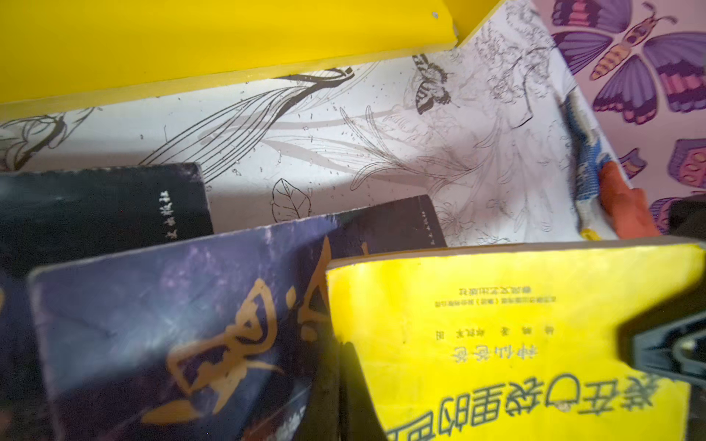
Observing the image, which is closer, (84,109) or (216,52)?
(84,109)

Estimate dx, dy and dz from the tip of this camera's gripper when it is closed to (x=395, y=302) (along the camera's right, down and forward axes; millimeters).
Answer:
(23, -19, 3)

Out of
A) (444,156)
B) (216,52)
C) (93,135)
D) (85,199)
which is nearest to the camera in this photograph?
(85,199)

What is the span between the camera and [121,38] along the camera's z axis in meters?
0.153

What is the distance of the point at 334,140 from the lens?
207 millimetres

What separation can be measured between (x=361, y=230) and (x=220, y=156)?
107mm

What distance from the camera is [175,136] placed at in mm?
161

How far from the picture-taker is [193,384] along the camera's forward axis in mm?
77

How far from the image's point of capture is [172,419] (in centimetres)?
7.3

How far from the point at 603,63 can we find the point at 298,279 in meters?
0.653

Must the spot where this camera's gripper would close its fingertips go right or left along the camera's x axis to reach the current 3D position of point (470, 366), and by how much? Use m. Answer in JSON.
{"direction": "right", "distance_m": 0.054}

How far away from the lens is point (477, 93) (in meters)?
0.307

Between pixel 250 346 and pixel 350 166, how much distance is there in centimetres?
14.9

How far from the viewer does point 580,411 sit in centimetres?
10.4

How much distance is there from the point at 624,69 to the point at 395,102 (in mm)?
485

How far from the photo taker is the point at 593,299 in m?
0.103

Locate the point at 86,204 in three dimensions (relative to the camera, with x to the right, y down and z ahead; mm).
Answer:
(-97, -4, 95)

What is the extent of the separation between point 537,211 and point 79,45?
42.4cm

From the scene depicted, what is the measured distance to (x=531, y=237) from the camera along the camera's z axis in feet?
0.903

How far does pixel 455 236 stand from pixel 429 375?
15.8 cm

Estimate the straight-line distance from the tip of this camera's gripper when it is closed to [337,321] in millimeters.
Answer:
13

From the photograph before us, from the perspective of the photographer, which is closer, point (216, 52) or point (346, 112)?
point (216, 52)

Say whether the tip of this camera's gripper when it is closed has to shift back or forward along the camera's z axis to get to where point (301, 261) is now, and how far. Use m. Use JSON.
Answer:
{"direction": "forward", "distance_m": 0.019}

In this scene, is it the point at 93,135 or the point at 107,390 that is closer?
the point at 107,390

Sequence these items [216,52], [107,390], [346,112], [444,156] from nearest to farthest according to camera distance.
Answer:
1. [107,390]
2. [216,52]
3. [346,112]
4. [444,156]

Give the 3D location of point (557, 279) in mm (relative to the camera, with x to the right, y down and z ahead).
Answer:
(90, 25, 101)

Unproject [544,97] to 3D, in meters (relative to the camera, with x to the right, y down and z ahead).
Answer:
(0.311, -0.167, 0.373)
